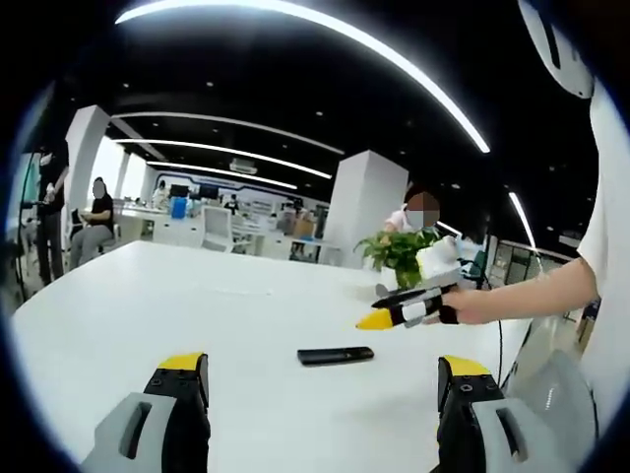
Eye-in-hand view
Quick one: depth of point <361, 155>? Approximately 3.24 m.
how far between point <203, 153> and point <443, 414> Approximately 5.35 m.
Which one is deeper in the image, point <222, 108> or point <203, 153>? Point <203, 153>.
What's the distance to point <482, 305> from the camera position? Approximately 0.22 m.
